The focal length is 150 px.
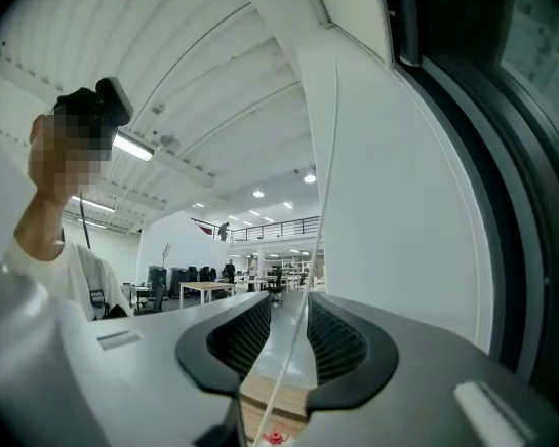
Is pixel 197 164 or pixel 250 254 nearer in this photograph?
pixel 197 164

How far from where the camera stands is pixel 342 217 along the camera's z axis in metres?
0.206

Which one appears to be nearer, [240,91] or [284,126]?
[240,91]

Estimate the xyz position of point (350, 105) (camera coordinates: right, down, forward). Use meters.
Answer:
(0.133, -0.229, 0.236)

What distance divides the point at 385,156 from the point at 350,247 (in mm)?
145

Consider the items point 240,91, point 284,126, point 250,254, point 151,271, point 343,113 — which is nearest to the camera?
point 343,113

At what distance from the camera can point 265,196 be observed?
386.7 cm

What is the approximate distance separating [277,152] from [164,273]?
3973 millimetres

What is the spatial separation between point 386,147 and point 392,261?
16.8cm

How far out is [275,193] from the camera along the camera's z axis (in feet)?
12.443

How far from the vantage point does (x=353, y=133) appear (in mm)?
222

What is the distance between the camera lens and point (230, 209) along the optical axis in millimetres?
4190

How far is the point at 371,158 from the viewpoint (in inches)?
7.81

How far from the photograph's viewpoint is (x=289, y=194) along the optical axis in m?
3.769

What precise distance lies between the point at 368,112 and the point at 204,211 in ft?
15.801

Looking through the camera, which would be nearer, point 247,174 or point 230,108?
point 230,108

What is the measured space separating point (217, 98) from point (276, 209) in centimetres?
319.0

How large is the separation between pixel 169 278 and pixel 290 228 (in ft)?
11.996

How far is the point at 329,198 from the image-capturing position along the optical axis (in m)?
0.222

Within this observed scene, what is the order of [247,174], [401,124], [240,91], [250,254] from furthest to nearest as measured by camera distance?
[250,254]
[247,174]
[240,91]
[401,124]

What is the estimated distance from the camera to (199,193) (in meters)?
2.390

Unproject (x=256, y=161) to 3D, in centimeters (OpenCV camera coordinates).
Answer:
(-29.1, -77.9, 187.2)

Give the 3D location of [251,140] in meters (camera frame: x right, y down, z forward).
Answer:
(-0.318, -0.914, 1.599)
